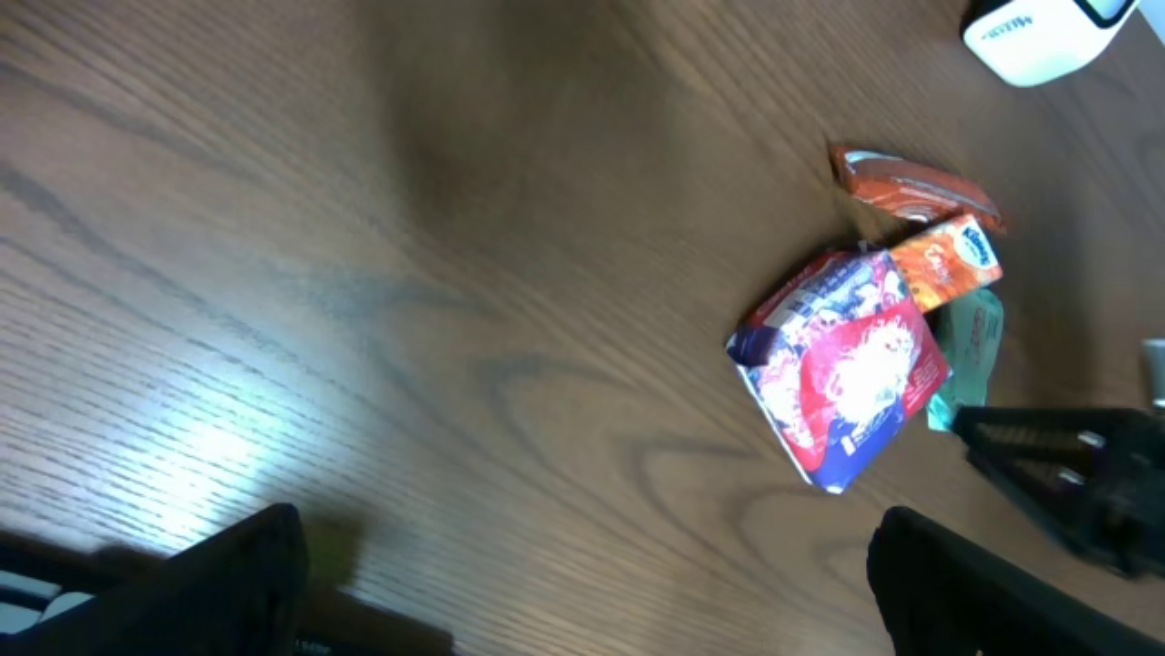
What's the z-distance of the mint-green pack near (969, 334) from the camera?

44 cm from the camera.

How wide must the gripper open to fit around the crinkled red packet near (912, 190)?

I'd estimate 4 cm.

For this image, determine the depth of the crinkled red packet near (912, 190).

That's 42 cm.

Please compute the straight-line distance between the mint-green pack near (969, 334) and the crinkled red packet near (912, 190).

Approximately 12 cm.

